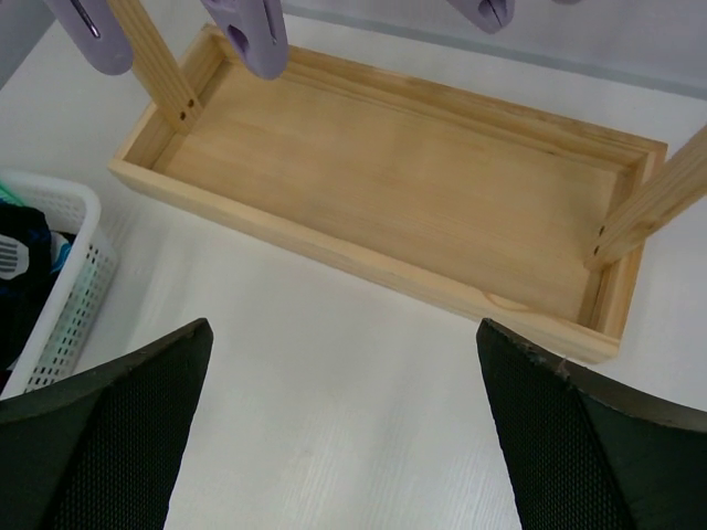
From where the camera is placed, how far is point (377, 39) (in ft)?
1.962

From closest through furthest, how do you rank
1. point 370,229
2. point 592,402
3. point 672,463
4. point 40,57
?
point 672,463, point 592,402, point 370,229, point 40,57

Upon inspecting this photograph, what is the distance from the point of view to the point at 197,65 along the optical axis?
553 millimetres

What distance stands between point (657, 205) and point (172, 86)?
20.01 inches

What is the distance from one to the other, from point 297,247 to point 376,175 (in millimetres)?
132

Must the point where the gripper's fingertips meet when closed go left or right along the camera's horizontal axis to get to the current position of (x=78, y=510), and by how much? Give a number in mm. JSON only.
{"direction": "left", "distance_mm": 46}

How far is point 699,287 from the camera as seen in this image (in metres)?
0.436

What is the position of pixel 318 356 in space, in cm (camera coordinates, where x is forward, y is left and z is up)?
(44.7, 3.6, -9.0)

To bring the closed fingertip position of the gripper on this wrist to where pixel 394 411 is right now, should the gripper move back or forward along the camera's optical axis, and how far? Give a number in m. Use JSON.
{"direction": "forward", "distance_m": 0.272}

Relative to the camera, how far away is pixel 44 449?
6.8cm

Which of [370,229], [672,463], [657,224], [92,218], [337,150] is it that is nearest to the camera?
[672,463]

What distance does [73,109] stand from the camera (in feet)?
1.966

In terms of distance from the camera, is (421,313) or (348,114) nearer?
(421,313)

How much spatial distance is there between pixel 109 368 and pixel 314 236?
0.345 meters

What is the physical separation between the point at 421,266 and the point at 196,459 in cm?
30.0

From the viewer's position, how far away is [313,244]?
0.439 meters

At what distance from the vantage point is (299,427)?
423 millimetres

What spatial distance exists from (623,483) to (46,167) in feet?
2.273

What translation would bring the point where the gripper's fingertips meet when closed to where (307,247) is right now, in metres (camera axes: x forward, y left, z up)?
(0.304, 0.044, 0.042)

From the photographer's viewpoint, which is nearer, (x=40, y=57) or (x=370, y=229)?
(x=370, y=229)

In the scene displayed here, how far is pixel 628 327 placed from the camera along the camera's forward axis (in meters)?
0.428

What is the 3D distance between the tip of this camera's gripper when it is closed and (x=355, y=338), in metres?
0.305

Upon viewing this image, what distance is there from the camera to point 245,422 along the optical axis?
430 mm

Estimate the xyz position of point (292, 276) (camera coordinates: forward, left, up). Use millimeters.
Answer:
(480, 68, -9)

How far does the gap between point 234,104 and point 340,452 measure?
0.448 metres

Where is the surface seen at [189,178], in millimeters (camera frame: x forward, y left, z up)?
(536, 204, 112)

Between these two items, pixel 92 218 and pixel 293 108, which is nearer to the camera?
pixel 92 218
